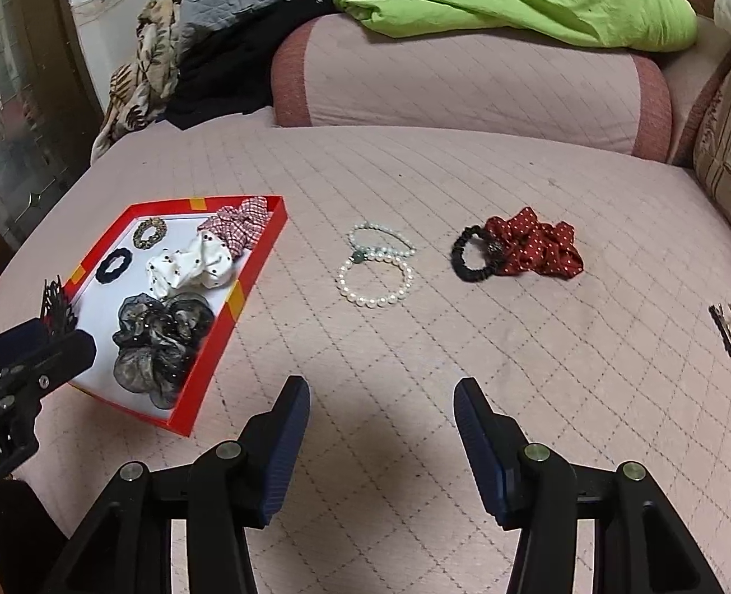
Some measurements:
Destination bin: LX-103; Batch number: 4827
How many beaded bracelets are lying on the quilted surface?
There are two beaded bracelets on the quilted surface.
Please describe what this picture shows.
The picture shows black gripper jaws in front of a quilted pale pink surface on which hair accessories and beaded bracelets are laid out, some of the accessories resting in a shallow box, with fabric and a cushion behind them.
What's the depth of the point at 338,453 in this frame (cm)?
roughly 21.1 cm
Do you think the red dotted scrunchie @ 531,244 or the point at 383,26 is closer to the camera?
the red dotted scrunchie @ 531,244
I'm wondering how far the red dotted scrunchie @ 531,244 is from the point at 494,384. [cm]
roughly 13.3 cm
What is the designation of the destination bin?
The destination bin is designated LX-103.
